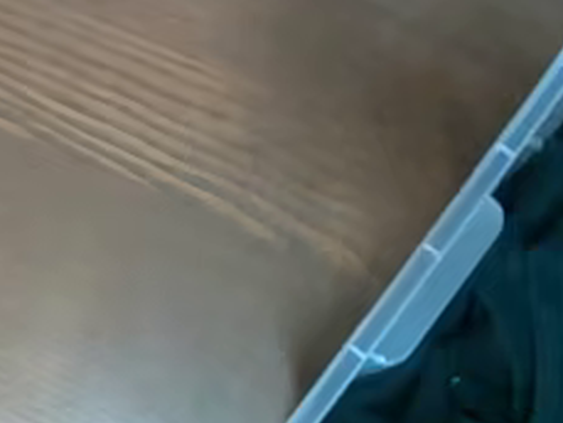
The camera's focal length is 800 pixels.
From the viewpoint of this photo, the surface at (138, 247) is 0.452 meters away.
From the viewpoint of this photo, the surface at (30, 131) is 0.460 meters away.
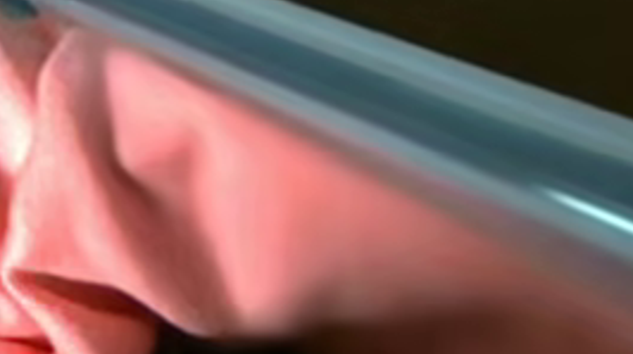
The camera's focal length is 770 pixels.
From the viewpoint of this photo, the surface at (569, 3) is 0.193 meters away.
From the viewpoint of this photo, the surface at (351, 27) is 0.213 meters away.
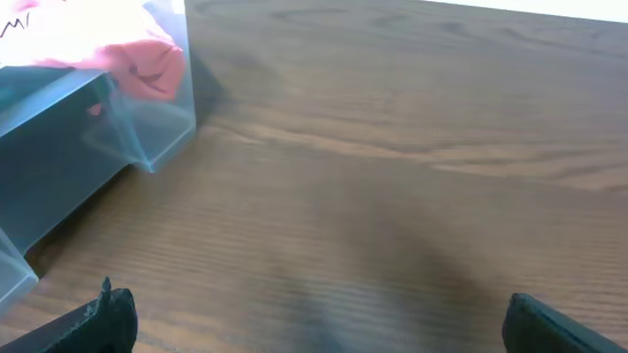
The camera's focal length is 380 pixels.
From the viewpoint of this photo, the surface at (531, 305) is 0.084 meters away.
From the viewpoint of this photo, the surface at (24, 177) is 0.210 meters away.
